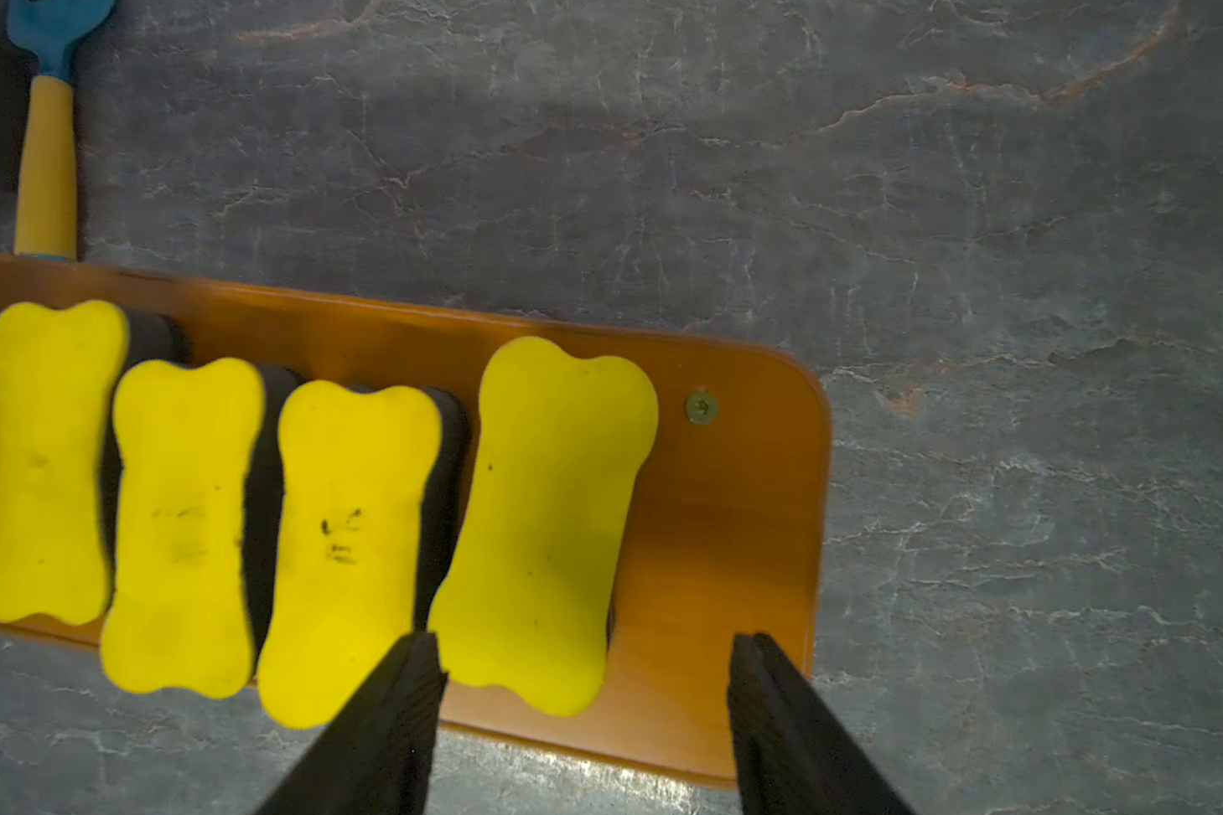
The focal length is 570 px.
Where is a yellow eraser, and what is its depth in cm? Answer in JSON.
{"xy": [566, 411], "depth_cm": 12.3}
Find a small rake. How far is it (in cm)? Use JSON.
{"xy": [51, 20], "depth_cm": 33.2}
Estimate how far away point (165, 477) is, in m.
0.13
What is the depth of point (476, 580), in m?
0.12
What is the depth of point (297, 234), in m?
0.31
